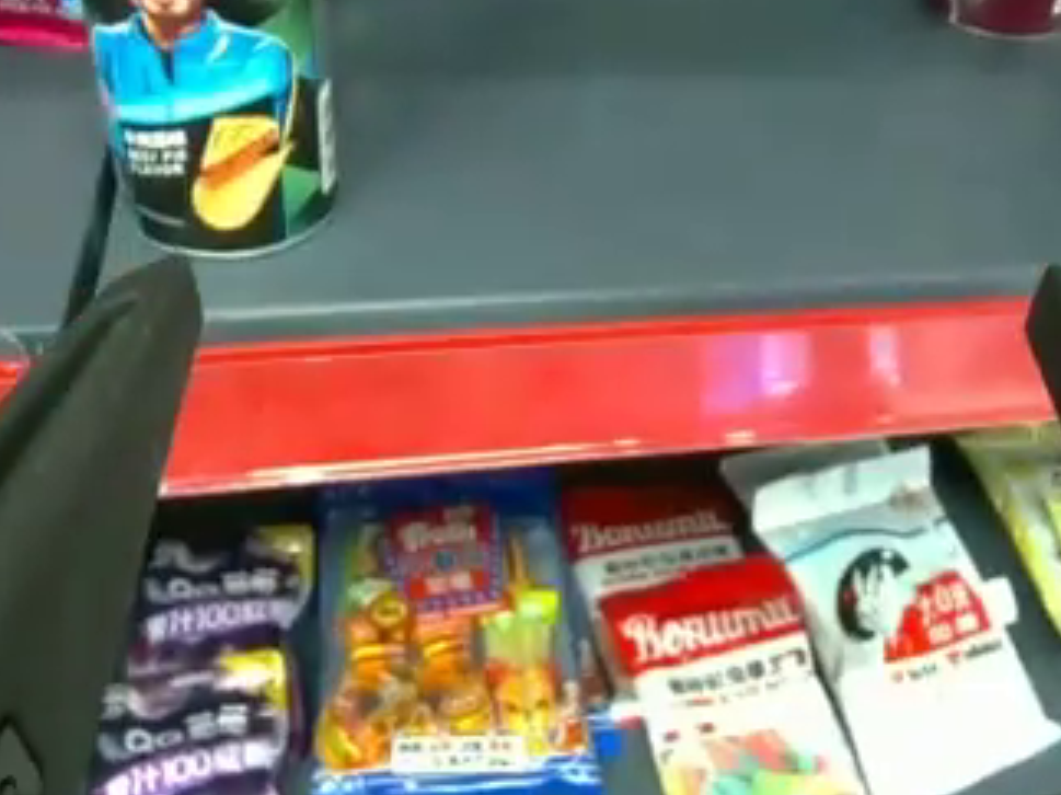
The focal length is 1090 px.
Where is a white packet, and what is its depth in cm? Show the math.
Position in the image: (947, 721)
Edges: (835, 459), (979, 779)
Span in pixels = sqrt((979 - 835)**2 + (779 - 459)**2) = 351 px
Actual span ~ 21.2 cm
Depth = focal length * actual span / span in pixels = 1090 * 21.2 / 351 = 65.8 cm
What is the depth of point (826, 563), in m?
0.703
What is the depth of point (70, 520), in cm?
9.5
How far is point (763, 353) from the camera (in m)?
0.319
